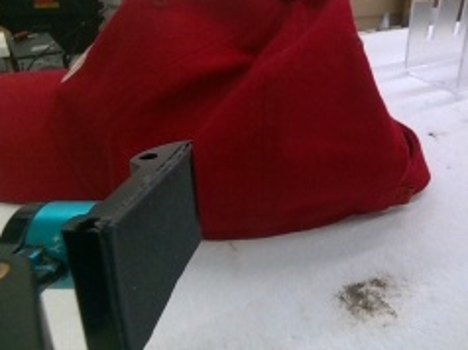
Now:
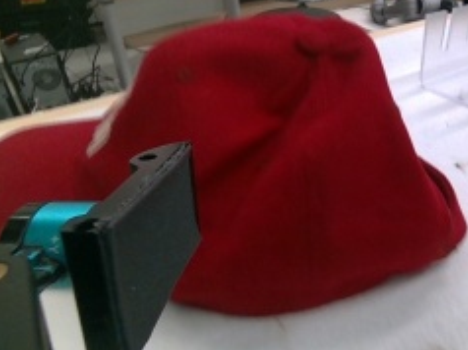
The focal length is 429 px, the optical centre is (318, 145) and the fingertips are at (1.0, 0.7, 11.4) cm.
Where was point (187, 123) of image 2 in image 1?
[158, 46]
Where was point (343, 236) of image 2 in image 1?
[299, 161]
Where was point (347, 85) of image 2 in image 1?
[315, 26]
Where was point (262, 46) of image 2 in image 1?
out of view
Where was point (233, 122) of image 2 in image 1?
[203, 52]
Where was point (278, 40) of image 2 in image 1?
out of view
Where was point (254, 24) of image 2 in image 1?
out of view
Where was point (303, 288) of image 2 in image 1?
[258, 211]
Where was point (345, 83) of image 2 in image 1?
[314, 24]
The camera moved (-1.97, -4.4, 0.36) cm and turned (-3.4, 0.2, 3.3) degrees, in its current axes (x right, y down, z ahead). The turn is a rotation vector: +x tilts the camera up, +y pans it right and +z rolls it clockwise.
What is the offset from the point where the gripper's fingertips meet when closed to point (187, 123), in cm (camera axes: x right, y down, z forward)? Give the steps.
Same point in image 1: (158, 46)
Lens distortion: small
Without the rotation = (158, 46) rotated by (3.4, -0.2, -3.3) degrees = (148, 28)
Disparity in y = 28 − 123 = -95 px
Pixels from centre = 28 − 145 = -117 px
Depth = (focal length × move down − pixels from centre × move ahead) / disparity = (429 × (-4.4) − (-117) × 0.36) / (-95) = (-1887.6 − (-42.12)) / (-95) = -1845.48 / (-95) = 19.4 cm
Right of the camera = (x − centre x) × depth / focal length = (187 − 318) × 19.4 / 429 = -5.9 cm
Down from the camera = (y − centre y) × depth / focal length = (123 − 145) × 19.4 / 429 = -1.0 cm
Offset = (right, down, depth) − fingertips = (-5.9, -1.0, 19.4) − (1.0, 0.7, 11.4) = (-6.9, -1.7, 8.0) cm
Between the fingers? no
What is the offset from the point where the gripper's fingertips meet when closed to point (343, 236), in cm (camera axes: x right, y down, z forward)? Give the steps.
Same point in image 1: (299, 161)
Lens distortion: small
Without the rotation = (299, 161) rotated by (3.4, -0.2, -3.3) degrees = (298, 137)
Disparity in y = 137 − 236 = -99 px
Pixels from centre = 137 − 145 = -8 px
Depth = (focal length × move down − pixels from centre × move ahead) / disparity = (429 × (-4.4) − (-8) × 0.36) / (-99) = (-1887.6 − (-2.88)) / (-99) = -1884.72 / (-99) = 19.0 cm
Right of the camera = (x − centre x) × depth / focal length = (343 − 318) × 19.0 / 429 = 1.1 cm
Down from the camera = (y − centre y) × depth / focal length = (236 − 145) × 19.0 / 429 = 4.0 cm
Offset = (right, down, depth) − fingertips = (1.1, 4.0, 19.0) − (1.0, 0.7, 11.4) = (0.1, 3.3, 7.6) cm
Between the fingers? no
